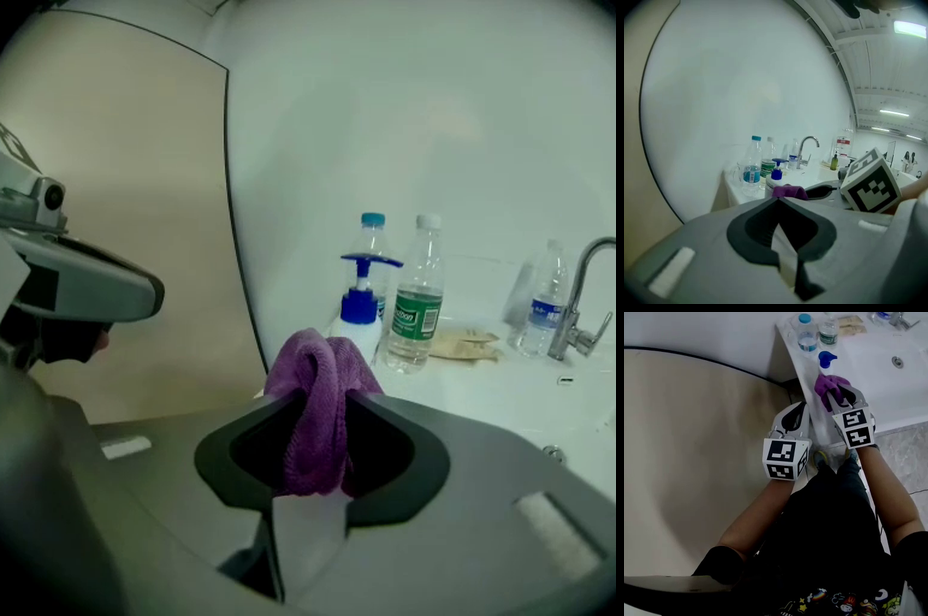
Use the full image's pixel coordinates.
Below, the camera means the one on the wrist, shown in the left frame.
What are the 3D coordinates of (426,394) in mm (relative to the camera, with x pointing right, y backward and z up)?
(153, -196, -117)

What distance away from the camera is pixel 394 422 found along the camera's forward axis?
0.059 meters

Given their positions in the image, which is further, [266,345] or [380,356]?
[266,345]

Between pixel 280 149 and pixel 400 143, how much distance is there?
31.5 centimetres

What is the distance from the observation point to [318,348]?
9.6 cm

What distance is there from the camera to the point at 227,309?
1.722 ft

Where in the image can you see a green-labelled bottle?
[418, 302]

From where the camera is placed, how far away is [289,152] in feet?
1.302

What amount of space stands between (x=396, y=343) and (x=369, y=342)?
136 millimetres

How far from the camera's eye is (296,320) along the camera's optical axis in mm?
527

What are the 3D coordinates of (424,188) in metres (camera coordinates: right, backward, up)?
(0.232, -0.282, 0.246)

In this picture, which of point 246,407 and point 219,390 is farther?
point 219,390

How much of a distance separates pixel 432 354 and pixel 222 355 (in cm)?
52.3

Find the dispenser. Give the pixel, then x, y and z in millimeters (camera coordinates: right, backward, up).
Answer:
(360, 309), at (40, -137, -1)

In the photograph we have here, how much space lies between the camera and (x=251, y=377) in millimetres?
570

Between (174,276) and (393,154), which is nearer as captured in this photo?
(393,154)

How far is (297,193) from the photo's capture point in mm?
420

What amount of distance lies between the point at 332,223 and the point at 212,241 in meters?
0.345

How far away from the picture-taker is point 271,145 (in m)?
0.414

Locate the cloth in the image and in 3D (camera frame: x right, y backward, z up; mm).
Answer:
(318, 407), at (4, -82, -48)
